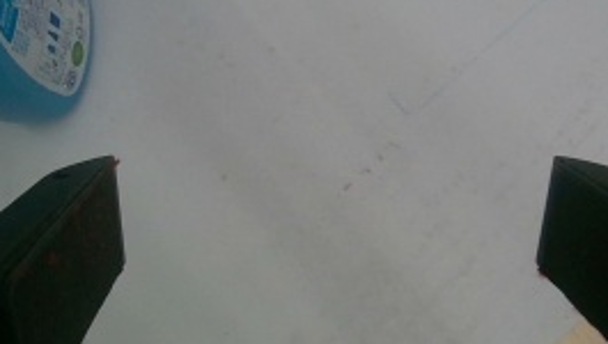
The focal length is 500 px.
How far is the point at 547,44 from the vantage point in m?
0.256

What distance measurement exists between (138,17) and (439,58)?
15.9 centimetres

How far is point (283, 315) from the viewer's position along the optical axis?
25.0cm

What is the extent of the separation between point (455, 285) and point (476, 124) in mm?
80

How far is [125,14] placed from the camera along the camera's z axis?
0.852 feet

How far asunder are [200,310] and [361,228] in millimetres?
90

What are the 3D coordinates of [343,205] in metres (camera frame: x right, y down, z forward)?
(0.019, 0.016, 0.252)

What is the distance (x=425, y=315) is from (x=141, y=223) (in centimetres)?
14.9

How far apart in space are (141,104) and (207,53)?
0.143 ft

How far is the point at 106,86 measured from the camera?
0.843 feet

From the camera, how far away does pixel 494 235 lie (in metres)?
0.252

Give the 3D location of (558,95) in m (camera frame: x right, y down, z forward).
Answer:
(0.128, -0.039, 0.254)

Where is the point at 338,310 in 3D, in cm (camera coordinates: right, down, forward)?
(1.7, 6.8, 25.0)

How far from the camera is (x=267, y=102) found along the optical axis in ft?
0.837

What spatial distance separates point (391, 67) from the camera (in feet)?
0.839

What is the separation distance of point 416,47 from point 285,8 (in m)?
0.071

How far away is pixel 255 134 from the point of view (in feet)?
0.833

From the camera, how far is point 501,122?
253 mm
